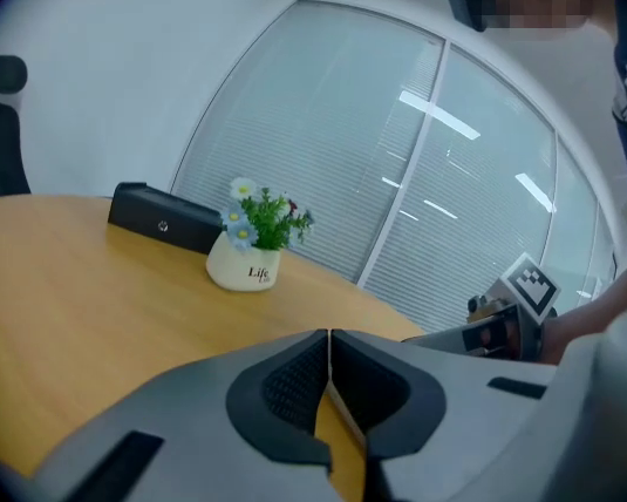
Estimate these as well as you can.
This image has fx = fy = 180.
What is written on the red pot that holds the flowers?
The pot is white; it says "Life".

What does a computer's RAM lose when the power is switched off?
The data stored in it

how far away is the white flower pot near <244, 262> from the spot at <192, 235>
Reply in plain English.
Just about 15.5 cm.

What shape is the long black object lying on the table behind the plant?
A long rectangular block

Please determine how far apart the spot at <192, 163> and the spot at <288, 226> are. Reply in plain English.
My estimate is 96.9 cm.

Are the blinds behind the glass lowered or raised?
The blinds are lowered behind the glass.

